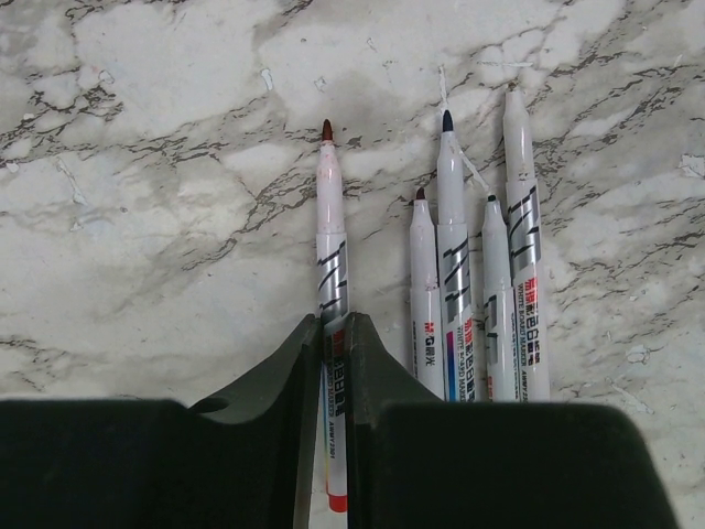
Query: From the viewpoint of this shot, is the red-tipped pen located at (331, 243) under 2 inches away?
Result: No
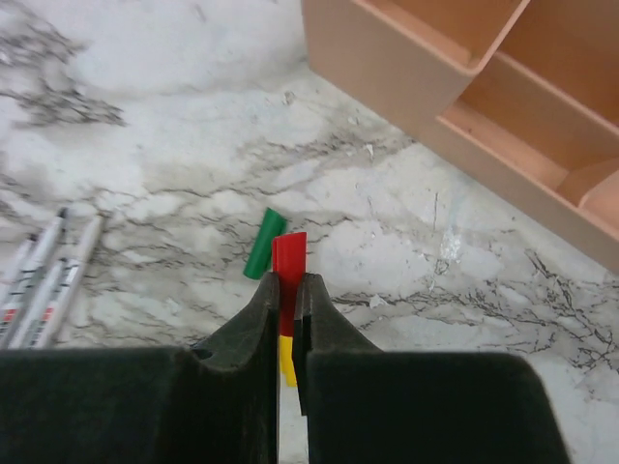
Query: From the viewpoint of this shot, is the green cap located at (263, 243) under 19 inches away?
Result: Yes
